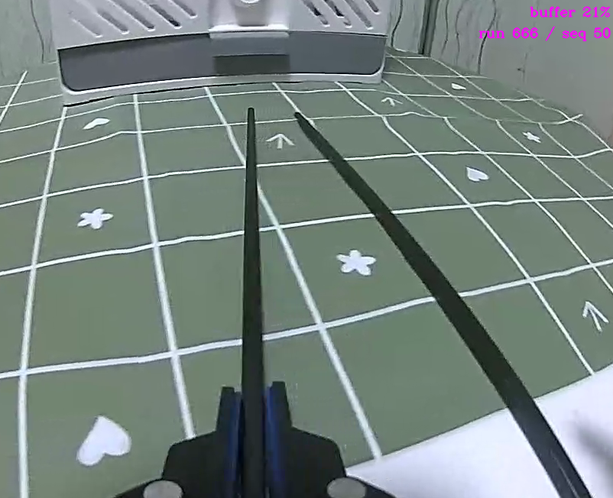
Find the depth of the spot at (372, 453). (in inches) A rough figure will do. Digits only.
5
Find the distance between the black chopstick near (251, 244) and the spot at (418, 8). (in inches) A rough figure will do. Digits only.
24
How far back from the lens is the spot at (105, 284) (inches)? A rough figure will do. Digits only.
6
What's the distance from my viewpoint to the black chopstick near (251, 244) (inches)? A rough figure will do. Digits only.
7
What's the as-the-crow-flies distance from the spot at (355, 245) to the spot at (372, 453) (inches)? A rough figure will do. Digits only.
3
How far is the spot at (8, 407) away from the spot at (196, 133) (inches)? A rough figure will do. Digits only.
7
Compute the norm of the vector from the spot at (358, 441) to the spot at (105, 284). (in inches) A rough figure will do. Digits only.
4
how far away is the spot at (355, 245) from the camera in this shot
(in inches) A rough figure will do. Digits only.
7
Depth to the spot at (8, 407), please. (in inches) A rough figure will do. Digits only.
4
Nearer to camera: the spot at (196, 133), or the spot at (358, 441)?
spot at (358, 441)
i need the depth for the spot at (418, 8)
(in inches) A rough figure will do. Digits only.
24
